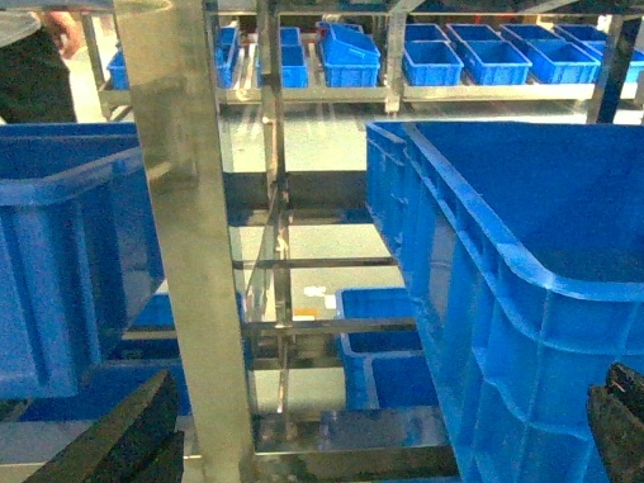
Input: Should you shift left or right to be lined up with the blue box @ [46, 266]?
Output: It's left for the blue box @ [46, 266].
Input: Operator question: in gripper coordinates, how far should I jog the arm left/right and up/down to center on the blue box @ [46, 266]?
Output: Shift 0.223 m to the left and 0.119 m down.
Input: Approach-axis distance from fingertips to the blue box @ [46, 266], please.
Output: That'd be 0.240 m.
